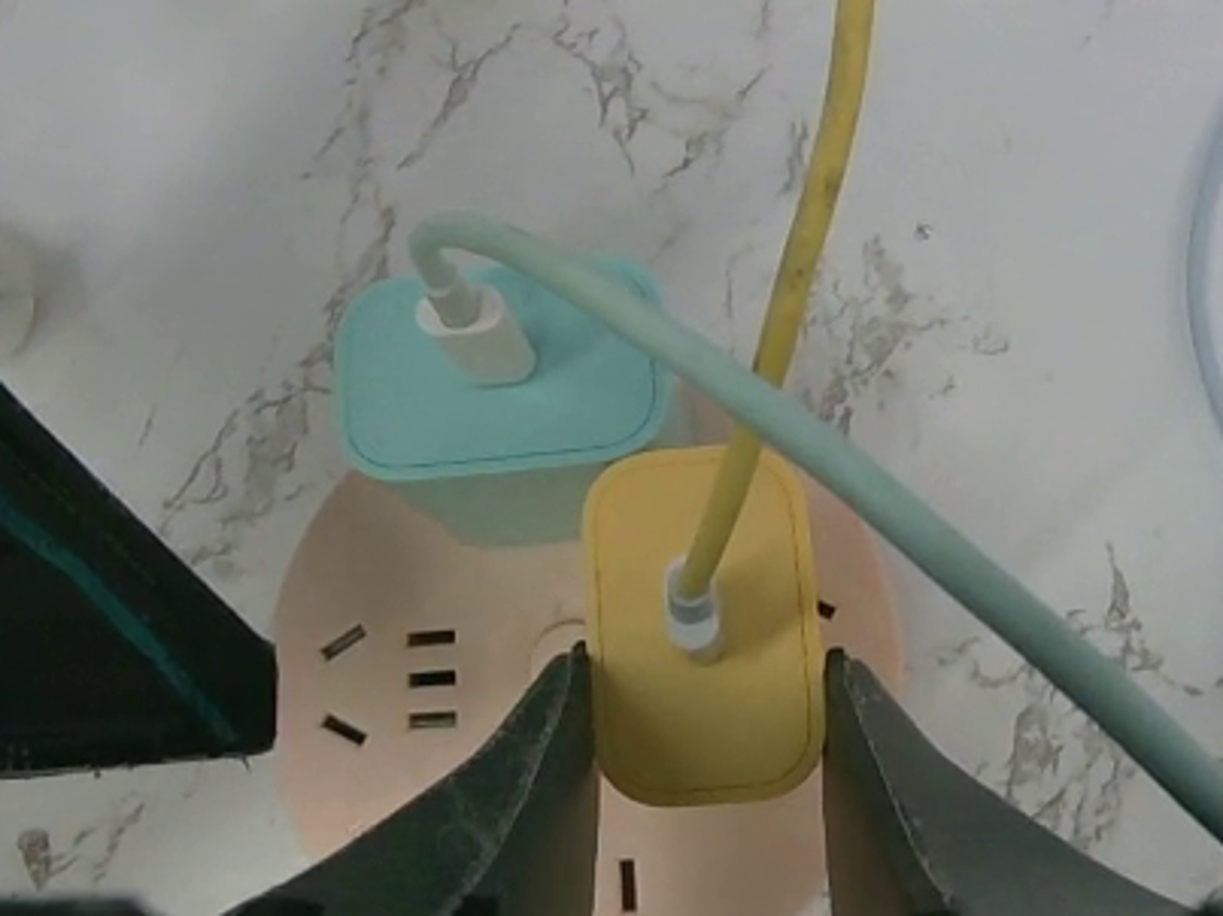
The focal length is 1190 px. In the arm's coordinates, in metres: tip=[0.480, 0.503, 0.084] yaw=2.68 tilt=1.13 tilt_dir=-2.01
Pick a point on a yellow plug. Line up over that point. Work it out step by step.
Yellow plug: pixel (723, 732)
Where the gripper would land: (713, 689)
Offset right in the picture ~ 0.002 m
Offset up in the picture ~ -0.007 m
Picture right, in the arm's axes = (cos(yaw), sin(yaw)) = (cos(2.68), sin(2.68)) = (-0.895, 0.445)
Picture up, in the arm's axes = (-sin(yaw), cos(yaw)) = (-0.445, -0.895)
Move = offset right * picture right + offset up * picture up = 0.002 * (-0.895, 0.445) + (-0.007) * (-0.445, -0.895) = (0.001, 0.007) m
Goal = tip + move = (0.480, 0.503) + (0.001, 0.007) = (0.481, 0.510) m
Length of the move = sqrt(0.001**2 + 0.007**2) = 0.007 m
Lined up before moving (within 0.02 m)? 0.007 < 0.02, so yes
